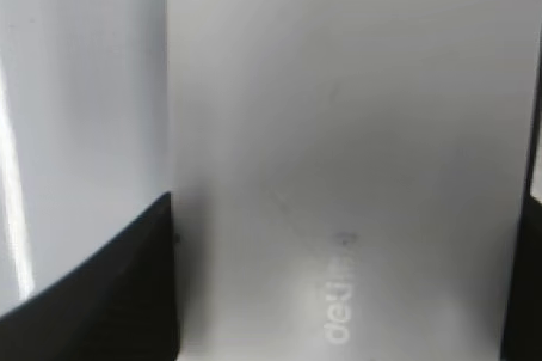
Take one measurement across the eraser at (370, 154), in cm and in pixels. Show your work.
Actual size ≈ 5.9 cm
Edges: (172, 154), (527, 154)
Size in the image = 527 - 172 = 355 px
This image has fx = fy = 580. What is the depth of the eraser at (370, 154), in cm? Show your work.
Distance from the camera = focal length · actual size / size in the image = 580 · 5.9 / 355 = 9.6 cm
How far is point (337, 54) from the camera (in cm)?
9.4
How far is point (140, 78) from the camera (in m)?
0.139
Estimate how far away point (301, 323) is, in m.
0.104
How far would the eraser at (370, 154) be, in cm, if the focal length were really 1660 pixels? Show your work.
Distance from the camera = focal length · actual size / size in the image = 1660 · 5.9 / 355 = 27.6 cm
